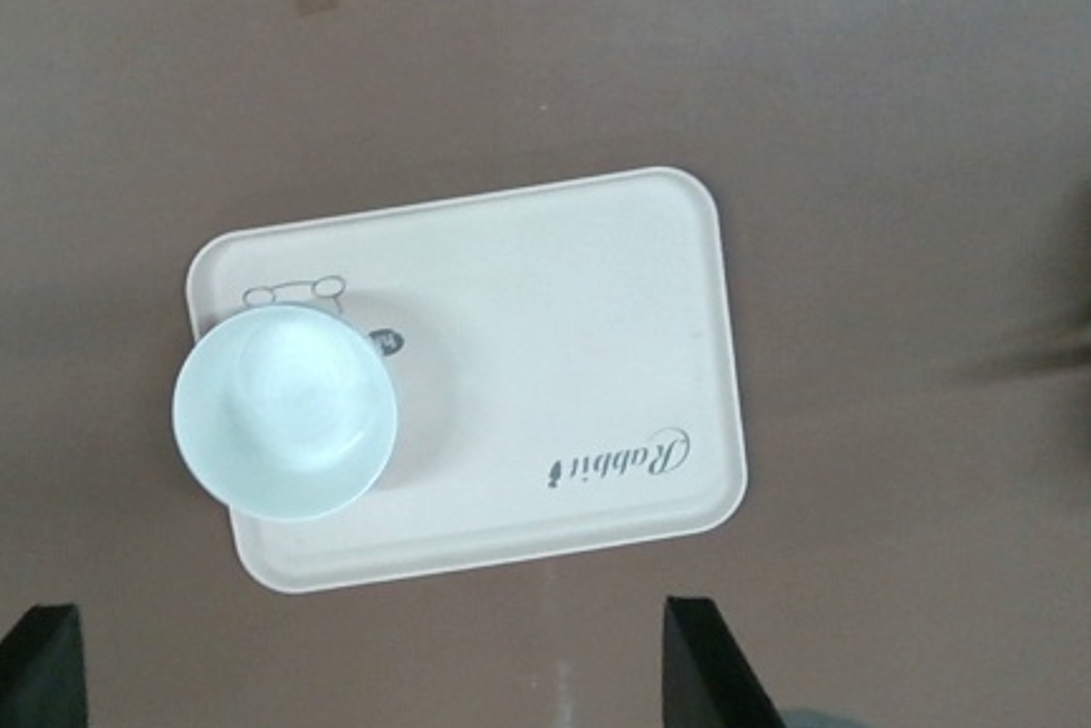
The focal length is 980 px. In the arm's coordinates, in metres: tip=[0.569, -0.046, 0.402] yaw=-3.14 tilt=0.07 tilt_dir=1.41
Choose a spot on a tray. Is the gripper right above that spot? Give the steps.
Tray: at (551, 319)
Spot straight below the gripper: (430, 245)
Error right in the picture ≈ 0.070 m
Error up in the picture ≈ -0.044 m
Picture right, in the arm's axes = (cos(yaw), sin(yaw)) = (cos(-3.14), sin(-3.14)) = (-1.000, -0.002)
Picture up, in the arm's axes = (-sin(yaw), cos(yaw)) = (0.002, -1.000)
Move = error right × picture right + error up × picture up = 0.070 × (-1.000, -0.002) + (-0.044) × (0.002, -1.000) = (-0.070, 0.044) m
Goal = tip + move = (0.569, -0.046) + (-0.070, 0.044) = (0.499, -0.002) m
Length of the move = √((-0.070)² + 0.044²) = 0.083 m
Lined up (within 0.02 m)? 0.083 ≥ 0.02, so no
